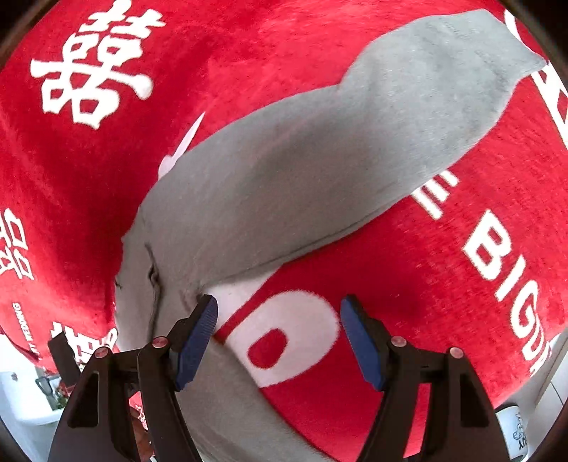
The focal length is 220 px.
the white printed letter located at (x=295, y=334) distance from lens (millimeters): 140
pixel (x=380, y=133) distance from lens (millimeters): 121
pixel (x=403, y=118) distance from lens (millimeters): 112
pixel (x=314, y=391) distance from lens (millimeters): 127
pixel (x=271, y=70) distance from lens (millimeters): 163
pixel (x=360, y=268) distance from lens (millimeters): 126
